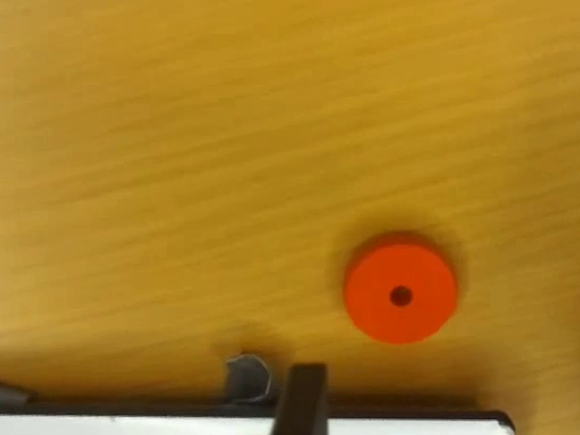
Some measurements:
[request] How far from the camera would you say the orange block @ (400, 289) is, in cm? Round it.
[reply] 25 cm
[request] distance the orange block @ (400, 289) and the spot at pixel (205, 407)
[cm] Round it.
[reply] 7 cm
[request] Camera distance of the spot at pixel (375, 145), in cm? Round it.
[reply] 24 cm
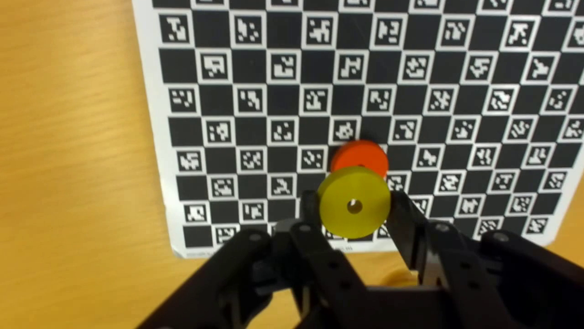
[request] How far from the camera would you say the gripped block @ (354, 226) is, in cm? Round it.
[reply] 16 cm
[request] distance the gripped block @ (354, 226) and the spot at pixel (50, 311)
[cm] Round it.
[reply] 26 cm
[request] Camera distance of the spot at pixel (71, 108), in cm? Round it.
[reply] 21 cm
